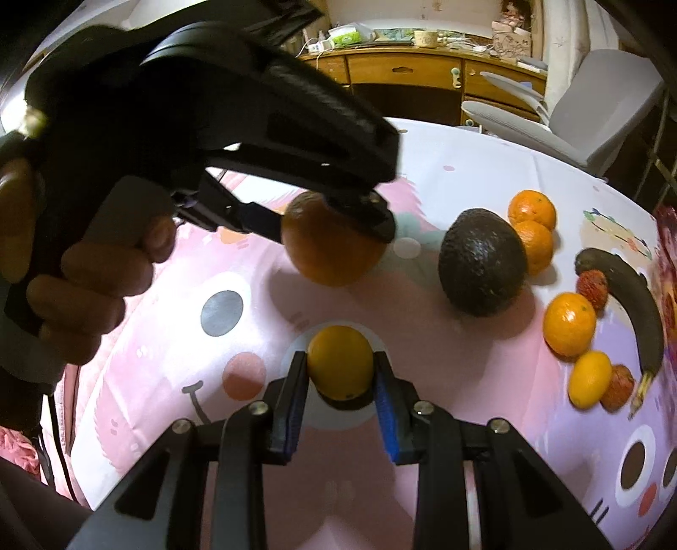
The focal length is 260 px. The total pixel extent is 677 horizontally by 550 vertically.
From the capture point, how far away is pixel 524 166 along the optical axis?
22.8 cm

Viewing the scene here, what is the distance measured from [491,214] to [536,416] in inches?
4.92

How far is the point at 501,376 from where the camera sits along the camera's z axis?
0.414ft

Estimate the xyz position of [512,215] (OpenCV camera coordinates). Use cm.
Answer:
(13.6, -6.0, 16.5)

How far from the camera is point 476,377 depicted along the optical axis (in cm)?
13.0

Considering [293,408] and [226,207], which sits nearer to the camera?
[293,408]

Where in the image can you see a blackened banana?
(626,292)

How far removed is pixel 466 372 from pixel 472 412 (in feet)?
0.08

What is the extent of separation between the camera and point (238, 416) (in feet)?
0.23

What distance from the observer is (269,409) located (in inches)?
3.05

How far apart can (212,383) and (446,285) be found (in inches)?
6.39

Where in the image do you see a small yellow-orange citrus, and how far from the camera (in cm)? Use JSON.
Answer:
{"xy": [341, 364], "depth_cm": 10.5}

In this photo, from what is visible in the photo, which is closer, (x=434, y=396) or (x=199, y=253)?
(x=434, y=396)

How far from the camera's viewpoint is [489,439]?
6.1 cm

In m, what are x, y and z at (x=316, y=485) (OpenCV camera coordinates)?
(-0.013, 0.107, 0.113)

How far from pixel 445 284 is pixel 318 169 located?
9.0 cm

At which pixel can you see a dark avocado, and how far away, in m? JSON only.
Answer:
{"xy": [482, 262], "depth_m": 0.115}

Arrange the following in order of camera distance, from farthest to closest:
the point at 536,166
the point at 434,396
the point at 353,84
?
the point at 353,84, the point at 536,166, the point at 434,396

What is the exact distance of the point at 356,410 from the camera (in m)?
0.13

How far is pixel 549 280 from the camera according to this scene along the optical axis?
0.15 meters
